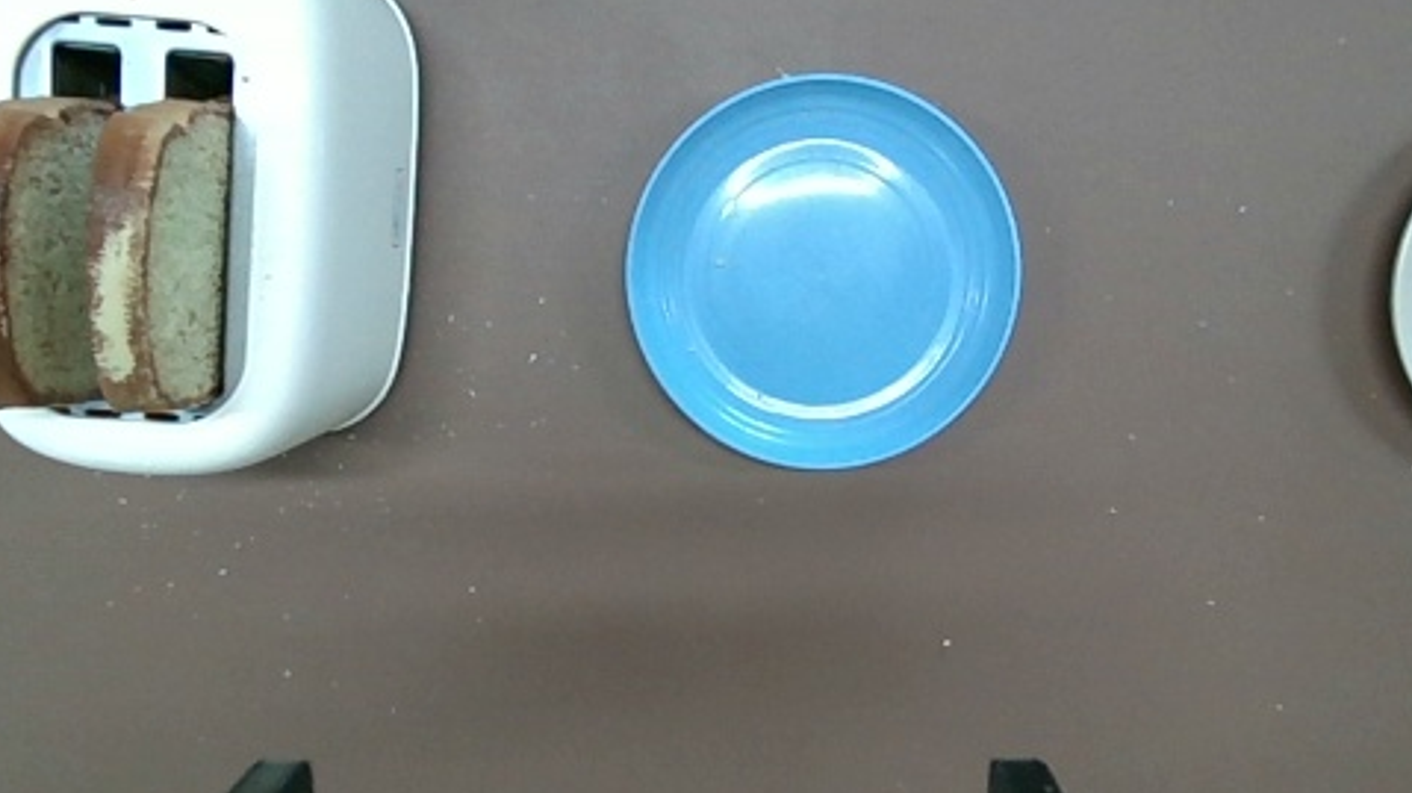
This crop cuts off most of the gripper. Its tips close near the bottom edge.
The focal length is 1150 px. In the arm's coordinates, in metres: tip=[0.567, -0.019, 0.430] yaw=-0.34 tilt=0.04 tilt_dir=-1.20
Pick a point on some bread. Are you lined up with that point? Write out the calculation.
Bread: at (19, 160)
Going straight down, the gripper lands at: (685, 376)
Gap right in the image ≈ -0.207 m
Gap up in the image ≈ 0.104 m
Image right, in the arm's axes = (cos(yaw), sin(yaw)) = (cos(-0.34), sin(-0.34)) = (0.943, -0.333)
Image up, in the arm's axes = (-sin(yaw), cos(yaw)) = (0.333, 0.943)
Move = gap right × image right + gap up × image up = -0.207 × (0.943, -0.333) + 0.104 × (0.333, 0.943) = (-0.161, 0.167) m
Goal = tip + move = (0.567, -0.019) + (-0.161, 0.167) = (0.406, 0.148) m
Distance to move = √((-0.161)² + 0.167²) = 0.232 m
Lined up (within 0.02 m)? 0.232 ≥ 0.02, so no
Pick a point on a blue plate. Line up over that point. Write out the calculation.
Blue plate: at (823, 237)
Going straight down, the gripper lands at: (685, 376)
Gap right in the image ≈ 0.073 m
Gap up in the image ≈ 0.069 m
Image right, in the arm's axes = (cos(yaw), sin(yaw)) = (cos(-0.34), sin(-0.34)) = (0.943, -0.333)
Image up, in the arm's axes = (-sin(yaw), cos(yaw)) = (0.333, 0.943)
Move = gap right × image right + gap up × image up = 0.073 × (0.943, -0.333) + 0.069 × (0.333, 0.943) = (0.092, 0.041) m
Goal = tip + move = (0.567, -0.019) + (0.092, 0.041) = (0.659, 0.022) m
Distance to move = √(0.092² + 0.041²) = 0.101 m
Lined up before moving (within 0.02 m)? 0.101 ≥ 0.02, so no
